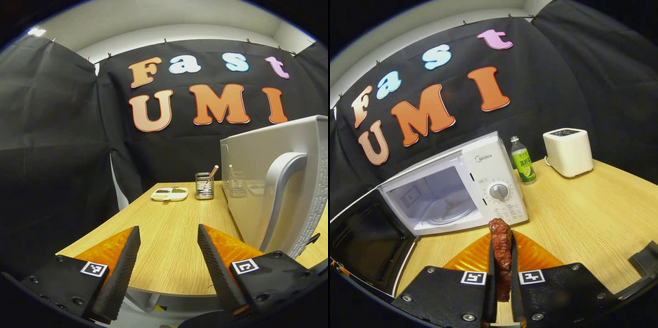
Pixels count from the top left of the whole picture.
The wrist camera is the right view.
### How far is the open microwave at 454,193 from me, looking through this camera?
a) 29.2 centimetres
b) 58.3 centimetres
b

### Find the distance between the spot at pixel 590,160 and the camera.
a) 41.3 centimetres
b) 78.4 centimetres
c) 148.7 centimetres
a

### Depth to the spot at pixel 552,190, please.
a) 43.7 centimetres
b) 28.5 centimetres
a

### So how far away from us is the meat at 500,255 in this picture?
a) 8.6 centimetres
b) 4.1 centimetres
a

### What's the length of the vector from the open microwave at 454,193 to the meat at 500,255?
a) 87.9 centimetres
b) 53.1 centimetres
b

